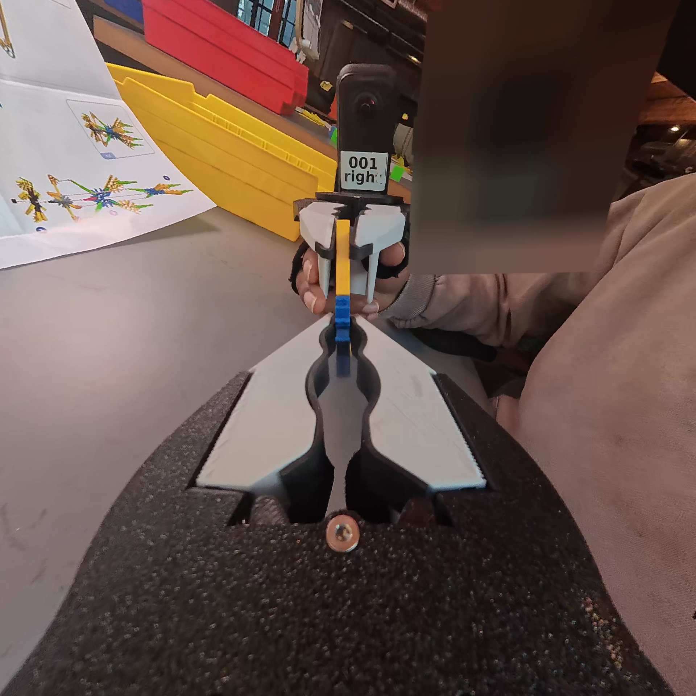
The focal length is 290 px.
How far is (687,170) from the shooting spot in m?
4.165

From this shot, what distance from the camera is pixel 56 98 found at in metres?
0.273

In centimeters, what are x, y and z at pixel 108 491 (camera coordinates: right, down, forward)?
(-11.9, 7.1, 14.6)

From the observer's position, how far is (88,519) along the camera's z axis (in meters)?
0.135

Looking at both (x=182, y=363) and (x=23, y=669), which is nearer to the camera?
(x=23, y=669)

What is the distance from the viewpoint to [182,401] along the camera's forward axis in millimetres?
196

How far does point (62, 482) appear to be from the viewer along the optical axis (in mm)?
141

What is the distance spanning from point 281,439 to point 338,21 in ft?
21.906

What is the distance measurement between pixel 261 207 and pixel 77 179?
20.3 cm

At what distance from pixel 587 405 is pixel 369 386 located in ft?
0.804

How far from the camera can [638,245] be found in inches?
11.34

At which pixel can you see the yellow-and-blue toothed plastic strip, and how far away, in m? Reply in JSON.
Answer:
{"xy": [342, 301], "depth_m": 0.131}

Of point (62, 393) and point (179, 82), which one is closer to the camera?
point (62, 393)

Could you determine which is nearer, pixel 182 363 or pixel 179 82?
pixel 182 363

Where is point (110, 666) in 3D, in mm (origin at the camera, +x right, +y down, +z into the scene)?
(-31, 42, 38)

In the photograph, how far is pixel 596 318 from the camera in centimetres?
28.0

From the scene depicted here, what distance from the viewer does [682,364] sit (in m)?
0.209

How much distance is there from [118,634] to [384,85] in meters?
0.288
